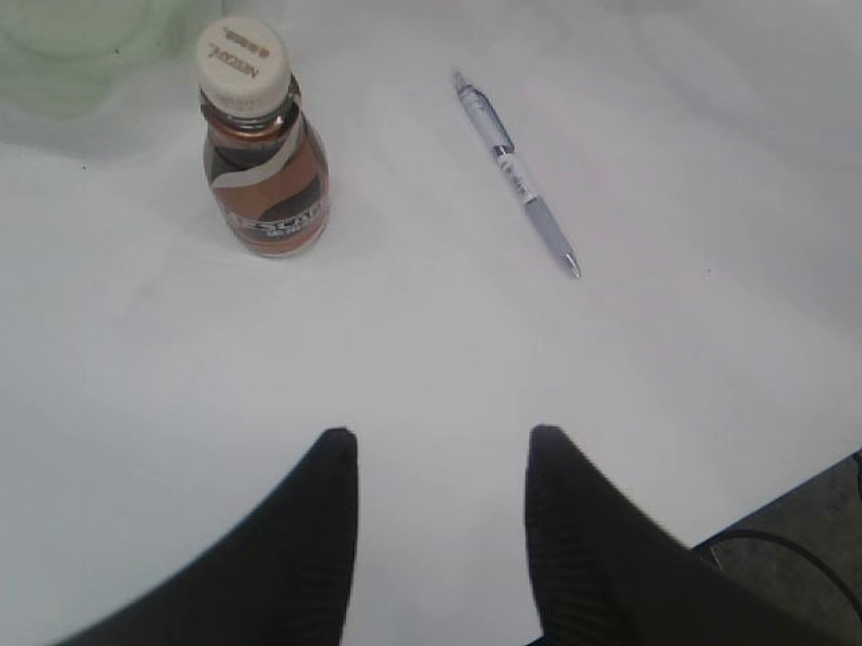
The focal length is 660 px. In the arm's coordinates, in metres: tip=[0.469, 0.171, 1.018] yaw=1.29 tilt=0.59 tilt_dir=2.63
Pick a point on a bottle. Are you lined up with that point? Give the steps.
Bottle: pixel (263, 150)
Going straight down, the gripper lands at: (368, 450)
Offset right in the picture ≈ -0.052 m
Offset up in the picture ≈ 0.122 m
Picture right, in the arm's axes = (cos(yaw), sin(yaw)) = (cos(1.29), sin(1.29)) = (0.277, 0.961)
Picture up, in the arm's axes = (-sin(yaw), cos(yaw)) = (-0.961, 0.277)
Move = offset right × picture right + offset up × picture up = -0.052 × (0.277, 0.961) + 0.122 × (-0.961, 0.277) = (-0.132, -0.016) m
Goal = tip + move = (0.469, 0.171) + (-0.132, -0.016) = (0.337, 0.155) m
Length of the move = √((-0.132)² + (-0.016)²) = 0.133 m
Lined up (within 0.02 m)? 0.133 ≥ 0.02, so no
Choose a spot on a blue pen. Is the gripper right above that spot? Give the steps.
Blue pen: pixel (519, 176)
Going straight down, the gripper lands at: (368, 450)
Offset right in the picture ≈ 0.088 m
Offset up in the picture ≈ 0.166 m
Picture right, in the arm's axes = (cos(yaw), sin(yaw)) = (cos(1.29), sin(1.29)) = (0.277, 0.961)
Picture up, in the arm's axes = (-sin(yaw), cos(yaw)) = (-0.961, 0.277)
Move = offset right × picture right + offset up × picture up = 0.088 × (0.277, 0.961) + 0.166 × (-0.961, 0.277) = (-0.135, 0.131) m
Goal = tip + move = (0.469, 0.171) + (-0.135, 0.131) = (0.334, 0.302) m
Length of the move = √((-0.135)² + 0.131²) = 0.188 m
Lined up (within 0.02 m)? 0.188 ≥ 0.02, so no
